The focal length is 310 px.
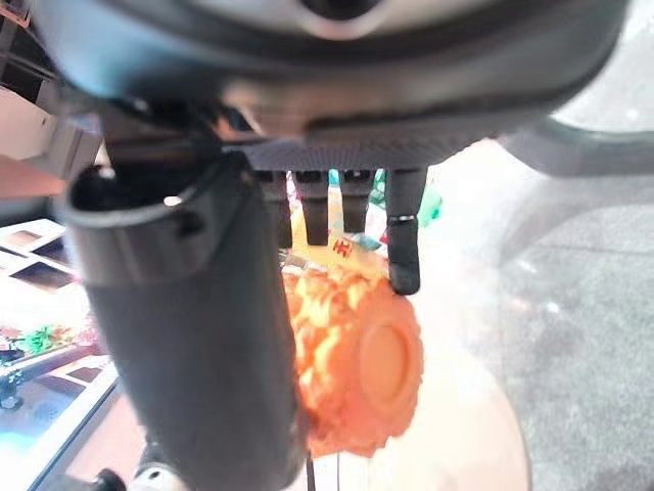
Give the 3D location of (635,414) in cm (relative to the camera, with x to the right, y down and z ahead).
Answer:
(38.6, 20.1, 37.6)

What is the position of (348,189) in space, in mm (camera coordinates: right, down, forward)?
(11, -30, 145)

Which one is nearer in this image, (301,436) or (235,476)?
(235,476)

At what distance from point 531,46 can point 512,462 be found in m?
0.242

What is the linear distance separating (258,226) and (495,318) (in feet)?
2.221

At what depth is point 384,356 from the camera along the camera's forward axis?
11.8 cm

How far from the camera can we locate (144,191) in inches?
1.92

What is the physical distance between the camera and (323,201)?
0.476ft

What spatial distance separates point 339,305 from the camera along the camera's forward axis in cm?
11.4

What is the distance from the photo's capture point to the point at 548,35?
0.141 ft

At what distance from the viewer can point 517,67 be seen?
47mm

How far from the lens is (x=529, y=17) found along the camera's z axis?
0.043 metres

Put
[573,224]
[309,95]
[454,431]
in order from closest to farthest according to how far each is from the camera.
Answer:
[309,95] → [454,431] → [573,224]

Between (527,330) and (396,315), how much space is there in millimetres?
545

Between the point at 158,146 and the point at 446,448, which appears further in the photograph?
the point at 446,448

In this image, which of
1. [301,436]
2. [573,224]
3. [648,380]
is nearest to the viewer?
[301,436]

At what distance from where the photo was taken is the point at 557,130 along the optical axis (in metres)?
0.538

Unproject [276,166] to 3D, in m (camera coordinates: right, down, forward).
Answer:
(-0.012, -0.021, 0.073)

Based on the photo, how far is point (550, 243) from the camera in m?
0.578

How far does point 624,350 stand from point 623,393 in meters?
0.057

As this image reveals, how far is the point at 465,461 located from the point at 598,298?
1.329 feet

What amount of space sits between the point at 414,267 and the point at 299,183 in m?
0.063
